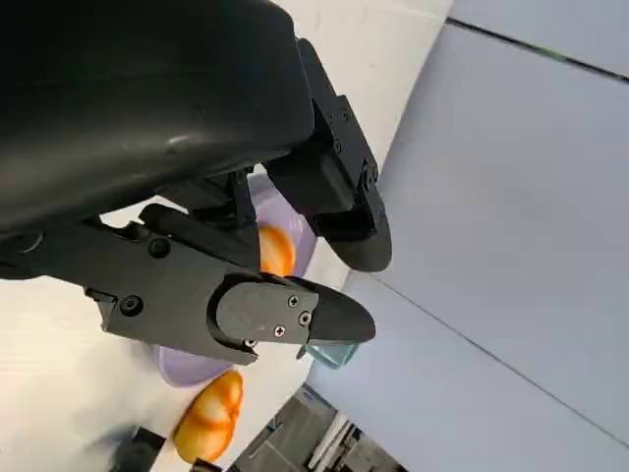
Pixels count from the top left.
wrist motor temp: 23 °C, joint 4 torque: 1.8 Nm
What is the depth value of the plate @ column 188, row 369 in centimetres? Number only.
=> 33.8
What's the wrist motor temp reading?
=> The wrist motor temp reads 23 °C.
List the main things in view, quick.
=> Black gripper, purple dish, orange-and-cream items, teal object, pale work surface, grey panels
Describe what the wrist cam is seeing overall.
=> A black robot gripper takes up the upper left, over a pale work surface. Partly hidden behind it is a purple dish, with rounded orange-and-cream items in and near it. Large light-grey panels fill the right side, and there's some clutter at the bottom.
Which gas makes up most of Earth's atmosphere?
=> Nitrogen
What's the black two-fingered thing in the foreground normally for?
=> It's a gripper, used for grasping and holding objects.
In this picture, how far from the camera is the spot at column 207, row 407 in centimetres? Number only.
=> 41.0
